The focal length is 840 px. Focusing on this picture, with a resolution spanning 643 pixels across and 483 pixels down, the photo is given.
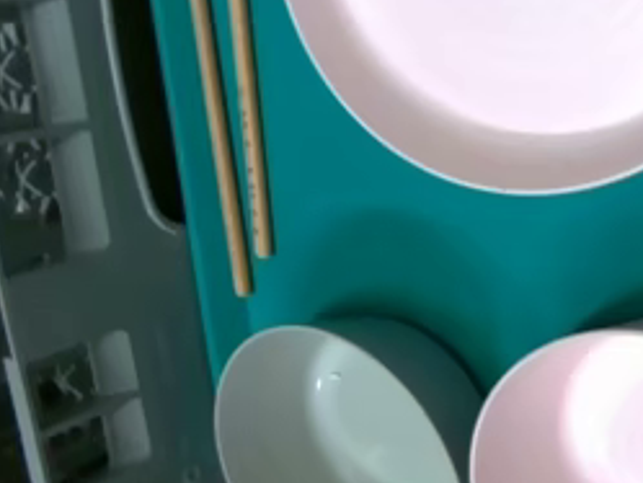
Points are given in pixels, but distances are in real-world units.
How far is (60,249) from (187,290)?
60mm

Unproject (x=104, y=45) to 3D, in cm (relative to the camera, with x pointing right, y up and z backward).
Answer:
(-8.7, 8.0, -35.0)

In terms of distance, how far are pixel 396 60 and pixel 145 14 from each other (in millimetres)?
123

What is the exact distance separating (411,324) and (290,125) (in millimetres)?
94

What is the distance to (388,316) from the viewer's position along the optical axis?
336 mm

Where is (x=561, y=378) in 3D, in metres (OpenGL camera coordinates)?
(0.077, -0.044, -0.263)

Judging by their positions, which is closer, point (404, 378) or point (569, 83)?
point (569, 83)

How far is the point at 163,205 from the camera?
37.5cm

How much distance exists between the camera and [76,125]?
0.349 meters

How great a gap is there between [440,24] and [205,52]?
0.117m

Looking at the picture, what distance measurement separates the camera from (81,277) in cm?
35.2

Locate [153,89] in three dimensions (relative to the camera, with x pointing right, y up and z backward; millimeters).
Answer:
(-71, 65, -368)

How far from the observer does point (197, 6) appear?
13.97 inches

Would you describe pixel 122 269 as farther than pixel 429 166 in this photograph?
Yes

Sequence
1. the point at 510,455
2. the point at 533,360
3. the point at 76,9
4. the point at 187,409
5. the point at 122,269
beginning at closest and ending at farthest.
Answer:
the point at 533,360, the point at 510,455, the point at 76,9, the point at 122,269, the point at 187,409

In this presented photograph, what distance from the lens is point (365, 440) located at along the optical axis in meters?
0.359

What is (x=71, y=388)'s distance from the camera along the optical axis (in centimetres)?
35.6

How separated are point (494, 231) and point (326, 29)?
0.094 metres

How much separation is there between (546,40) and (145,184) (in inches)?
7.28

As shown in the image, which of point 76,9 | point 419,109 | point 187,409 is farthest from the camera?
point 187,409

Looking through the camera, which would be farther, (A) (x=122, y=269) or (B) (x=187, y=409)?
(B) (x=187, y=409)

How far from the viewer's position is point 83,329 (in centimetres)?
35.3

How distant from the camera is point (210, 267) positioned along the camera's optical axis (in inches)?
15.15
